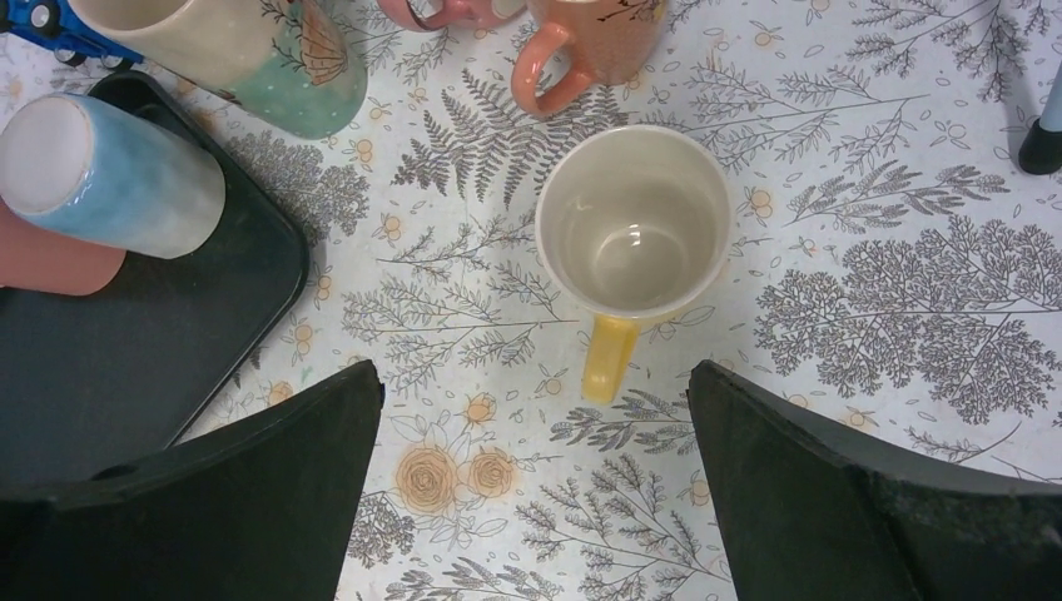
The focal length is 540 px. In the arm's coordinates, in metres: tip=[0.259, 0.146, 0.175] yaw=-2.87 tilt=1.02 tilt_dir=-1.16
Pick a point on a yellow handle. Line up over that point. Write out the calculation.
Yellow handle: at (614, 338)
Going straight down, the gripper lands at: (579, 374)
Gap right in the image ≈ 0.015 m
Gap up in the image ≈ 0.014 m
Image right, in the arm's axes = (cos(yaw), sin(yaw)) = (cos(-2.87), sin(-2.87)) = (-0.963, -0.268)
Image up, in the arm's axes = (-sin(yaw), cos(yaw)) = (0.268, -0.963)
Move = gap right · image right + gap up · image up = 0.015 · (-0.963, -0.268) + 0.014 · (0.268, -0.963) = (-0.011, -0.018) m
New position = tip + move = (0.259, 0.146) + (-0.011, -0.018) = (0.248, 0.128) m
Distance to move = √((-0.011)² + (-0.018)²) = 0.021 m
Lined up before the move (within 0.02 m)? 0.021 ≥ 0.02, so no
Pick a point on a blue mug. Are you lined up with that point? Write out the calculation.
Blue mug: at (108, 182)
Going straight down, the gripper lands at: (579, 374)
Gap right in the image ≈ -0.273 m
Gap up in the image ≈ 0.111 m
Image right, in the arm's axes = (cos(yaw), sin(yaw)) = (cos(-2.87), sin(-2.87)) = (-0.963, -0.268)
Image up, in the arm's axes = (-sin(yaw), cos(yaw)) = (0.268, -0.963)
Move = gap right · image right + gap up · image up = -0.273 · (-0.963, -0.268) + 0.111 · (0.268, -0.963) = (0.293, -0.034) m
New position = tip + move = (0.259, 0.146) + (0.293, -0.034) = (0.552, 0.112) m
Distance to move = √(0.293² + (-0.034)²) = 0.295 m
Lined up (within 0.02 m)? 0.295 ≥ 0.02, so no
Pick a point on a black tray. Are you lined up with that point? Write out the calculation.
Black tray: at (119, 357)
Going straight down, the gripper lands at: (579, 374)
Gap right in the image ≈ -0.351 m
Gap up in the image ≈ 0.014 m
Image right, in the arm's axes = (cos(yaw), sin(yaw)) = (cos(-2.87), sin(-2.87)) = (-0.963, -0.268)
Image up, in the arm's axes = (-sin(yaw), cos(yaw)) = (0.268, -0.963)
Move = gap right · image right + gap up · image up = -0.351 · (-0.963, -0.268) + 0.014 · (0.268, -0.963) = (0.342, 0.081) m
New position = tip + move = (0.259, 0.146) + (0.342, 0.081) = (0.601, 0.227) m
Distance to move = √(0.342² + 0.081²) = 0.351 m
Lined up (within 0.02 m)? 0.351 ≥ 0.02, so no
